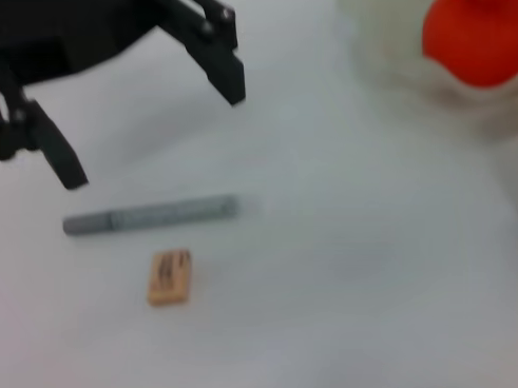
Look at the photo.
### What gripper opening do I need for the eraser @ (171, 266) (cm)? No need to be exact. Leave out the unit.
2

